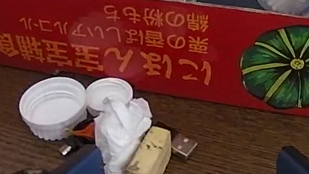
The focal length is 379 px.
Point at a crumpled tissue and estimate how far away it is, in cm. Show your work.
Position in the image: (121, 128)
Endpoints: (95, 124), (138, 146)
Size in the image = √((138 − 95)² + (146 − 124)²) = 48 px
Actual size ≈ 2.3 cm
Depth = focal length × actual size ÷ size in the image = 379 × 2.3 ÷ 48 = 18.2 cm
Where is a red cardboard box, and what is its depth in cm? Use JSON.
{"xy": [98, 42], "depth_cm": 22.1}
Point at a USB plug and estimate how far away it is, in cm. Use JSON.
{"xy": [185, 146], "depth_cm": 20.4}
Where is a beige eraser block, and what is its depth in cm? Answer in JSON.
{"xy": [149, 163], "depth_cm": 17.2}
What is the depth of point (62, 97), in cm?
21.6
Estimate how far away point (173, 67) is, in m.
0.222
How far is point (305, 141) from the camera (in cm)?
21.1
